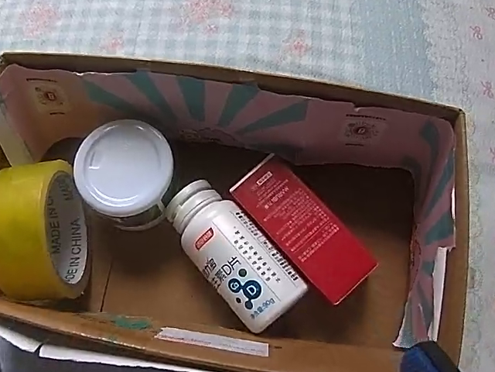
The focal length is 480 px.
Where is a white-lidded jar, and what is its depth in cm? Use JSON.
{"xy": [240, 263], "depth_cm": 29.7}
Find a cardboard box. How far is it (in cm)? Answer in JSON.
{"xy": [382, 158], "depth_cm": 32.6}
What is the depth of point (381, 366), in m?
0.247
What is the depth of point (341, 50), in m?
0.374
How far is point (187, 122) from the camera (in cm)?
34.1
